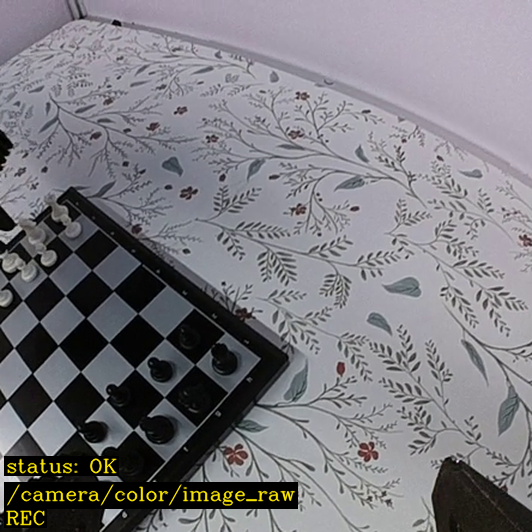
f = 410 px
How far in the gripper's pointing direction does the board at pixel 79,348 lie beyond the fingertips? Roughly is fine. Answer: Around 180 millimetres forward.
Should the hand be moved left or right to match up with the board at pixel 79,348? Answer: Looks like left.
